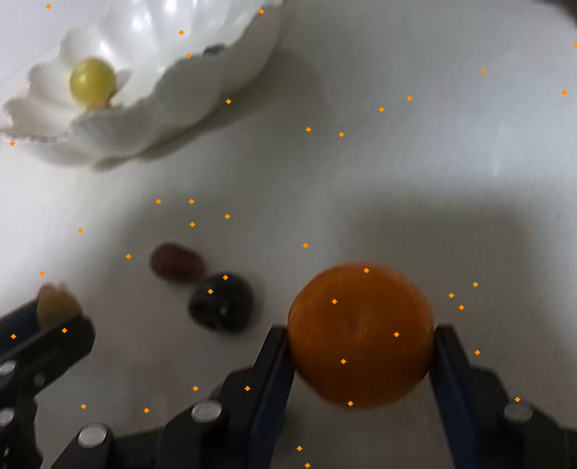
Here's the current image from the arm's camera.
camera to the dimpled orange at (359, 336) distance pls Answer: 10.1 centimeters
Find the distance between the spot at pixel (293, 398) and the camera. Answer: 15.0 centimeters
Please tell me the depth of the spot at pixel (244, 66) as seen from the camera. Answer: 23.9 centimeters
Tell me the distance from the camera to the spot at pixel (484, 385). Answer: 8.0 centimeters
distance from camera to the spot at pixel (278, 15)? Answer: 23.0 centimeters
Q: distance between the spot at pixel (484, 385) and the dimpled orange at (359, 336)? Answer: 3.5 centimeters
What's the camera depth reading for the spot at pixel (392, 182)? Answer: 19.9 centimeters
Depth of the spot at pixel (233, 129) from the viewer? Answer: 26.4 centimeters
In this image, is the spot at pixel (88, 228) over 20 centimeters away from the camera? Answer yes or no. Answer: yes
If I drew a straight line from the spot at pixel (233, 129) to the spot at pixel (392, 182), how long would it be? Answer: 12.0 centimeters
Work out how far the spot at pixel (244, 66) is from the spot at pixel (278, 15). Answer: 4.0 centimeters
